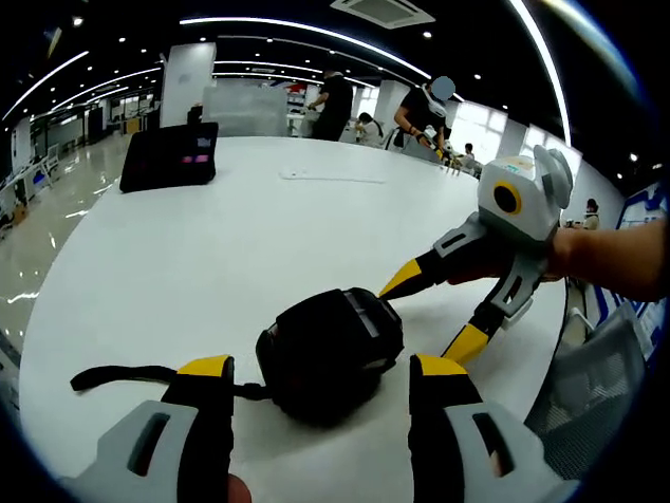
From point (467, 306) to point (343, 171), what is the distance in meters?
0.50

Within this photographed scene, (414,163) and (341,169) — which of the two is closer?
(341,169)

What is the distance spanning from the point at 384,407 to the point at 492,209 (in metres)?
0.18

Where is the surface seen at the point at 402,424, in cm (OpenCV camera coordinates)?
(5.3, 13.2, 12.9)

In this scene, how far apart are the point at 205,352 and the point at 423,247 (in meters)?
0.34

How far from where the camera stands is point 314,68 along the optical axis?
4567 mm

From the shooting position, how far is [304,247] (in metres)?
0.29

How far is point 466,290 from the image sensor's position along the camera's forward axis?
28.4 cm

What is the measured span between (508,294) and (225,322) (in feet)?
0.80

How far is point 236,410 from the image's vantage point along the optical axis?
0.12 metres

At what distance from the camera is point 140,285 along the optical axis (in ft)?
0.56

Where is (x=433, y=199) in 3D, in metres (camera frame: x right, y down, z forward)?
(0.297, -0.157, 0.614)

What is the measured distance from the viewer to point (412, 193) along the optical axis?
0.60 meters

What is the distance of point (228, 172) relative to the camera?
18.48 inches

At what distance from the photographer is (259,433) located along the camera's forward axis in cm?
10.7

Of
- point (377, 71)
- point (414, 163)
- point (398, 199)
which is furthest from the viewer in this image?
point (377, 71)

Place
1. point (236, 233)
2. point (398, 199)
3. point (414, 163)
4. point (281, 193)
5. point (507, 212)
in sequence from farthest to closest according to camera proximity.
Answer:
1. point (414, 163)
2. point (398, 199)
3. point (281, 193)
4. point (236, 233)
5. point (507, 212)

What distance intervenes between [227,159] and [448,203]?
0.68 meters

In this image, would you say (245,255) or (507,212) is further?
(245,255)

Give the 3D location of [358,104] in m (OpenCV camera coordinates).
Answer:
(0.746, -4.461, 5.701)

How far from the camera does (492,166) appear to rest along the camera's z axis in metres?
0.13

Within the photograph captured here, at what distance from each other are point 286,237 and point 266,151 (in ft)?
1.72

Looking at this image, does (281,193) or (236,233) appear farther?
(281,193)
